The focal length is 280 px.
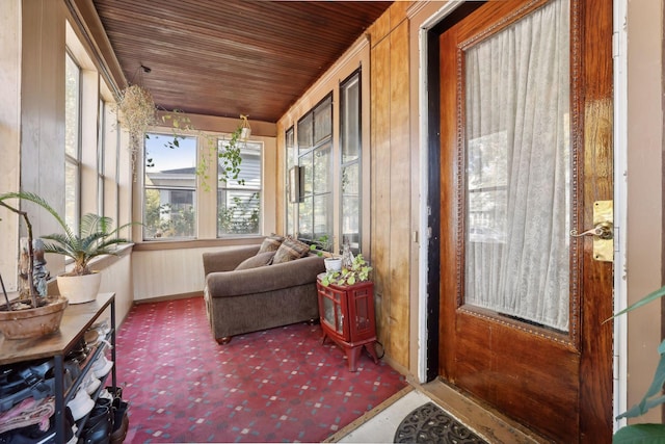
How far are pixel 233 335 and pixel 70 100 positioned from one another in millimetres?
2430

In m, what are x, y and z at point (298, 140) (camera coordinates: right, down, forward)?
(-0.49, -1.17, 4.10)

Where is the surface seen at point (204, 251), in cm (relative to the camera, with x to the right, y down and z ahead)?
(-203, 46, 447)

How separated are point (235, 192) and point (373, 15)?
133 inches

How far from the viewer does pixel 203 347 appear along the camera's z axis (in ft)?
8.57

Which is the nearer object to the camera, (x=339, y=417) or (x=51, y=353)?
(x=51, y=353)

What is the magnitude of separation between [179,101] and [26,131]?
2.95 m

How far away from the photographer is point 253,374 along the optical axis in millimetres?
2145

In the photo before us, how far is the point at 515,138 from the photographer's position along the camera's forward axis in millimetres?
1505

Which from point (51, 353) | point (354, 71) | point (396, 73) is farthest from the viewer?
point (354, 71)

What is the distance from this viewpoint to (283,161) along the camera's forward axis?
185 inches

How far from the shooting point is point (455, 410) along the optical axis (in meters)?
1.62

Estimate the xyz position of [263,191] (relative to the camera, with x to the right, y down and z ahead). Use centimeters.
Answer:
(-120, -52, 493)

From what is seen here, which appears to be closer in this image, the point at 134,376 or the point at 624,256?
the point at 624,256

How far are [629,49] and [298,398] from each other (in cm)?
233

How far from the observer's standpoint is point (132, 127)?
2938 millimetres

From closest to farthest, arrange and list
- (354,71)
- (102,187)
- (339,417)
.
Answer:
(339,417) < (354,71) < (102,187)

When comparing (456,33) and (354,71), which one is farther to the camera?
(354,71)

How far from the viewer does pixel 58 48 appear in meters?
1.71

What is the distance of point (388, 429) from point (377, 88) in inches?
93.8

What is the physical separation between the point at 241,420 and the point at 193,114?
4276 mm

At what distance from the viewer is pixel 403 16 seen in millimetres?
2043

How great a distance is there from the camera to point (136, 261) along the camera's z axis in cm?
405
